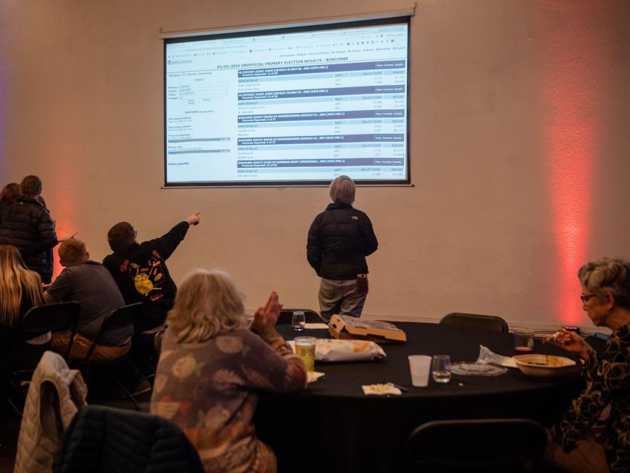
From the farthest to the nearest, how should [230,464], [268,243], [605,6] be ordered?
1. [268,243]
2. [605,6]
3. [230,464]

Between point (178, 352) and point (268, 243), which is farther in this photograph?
point (268, 243)

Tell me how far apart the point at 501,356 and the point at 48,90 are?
18.6 feet

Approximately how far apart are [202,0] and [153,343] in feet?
11.2

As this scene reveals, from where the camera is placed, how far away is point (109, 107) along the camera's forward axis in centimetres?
634

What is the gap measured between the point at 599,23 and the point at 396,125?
1776 mm

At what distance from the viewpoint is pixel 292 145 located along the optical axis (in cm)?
574

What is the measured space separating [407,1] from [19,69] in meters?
4.07

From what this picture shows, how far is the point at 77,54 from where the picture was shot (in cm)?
643

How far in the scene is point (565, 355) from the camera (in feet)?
8.68

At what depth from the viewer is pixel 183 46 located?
6067 millimetres

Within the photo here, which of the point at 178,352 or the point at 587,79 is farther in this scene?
the point at 587,79

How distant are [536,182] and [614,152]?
63cm

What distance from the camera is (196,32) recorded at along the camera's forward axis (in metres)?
6.01

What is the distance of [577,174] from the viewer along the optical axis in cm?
505

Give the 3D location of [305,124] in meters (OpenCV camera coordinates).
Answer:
(-0.09, -1.01, 5.70)

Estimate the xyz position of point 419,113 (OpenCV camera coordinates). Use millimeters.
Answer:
(895, -1049, 5379)

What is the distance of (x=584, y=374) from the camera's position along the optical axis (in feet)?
6.86

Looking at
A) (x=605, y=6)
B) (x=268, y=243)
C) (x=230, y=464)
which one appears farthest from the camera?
(x=268, y=243)

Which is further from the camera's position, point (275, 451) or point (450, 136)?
point (450, 136)

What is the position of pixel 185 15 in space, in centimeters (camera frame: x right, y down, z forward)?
(-124, -212, 607)

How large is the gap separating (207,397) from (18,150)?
5.68 metres

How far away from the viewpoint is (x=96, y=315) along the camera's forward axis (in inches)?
152
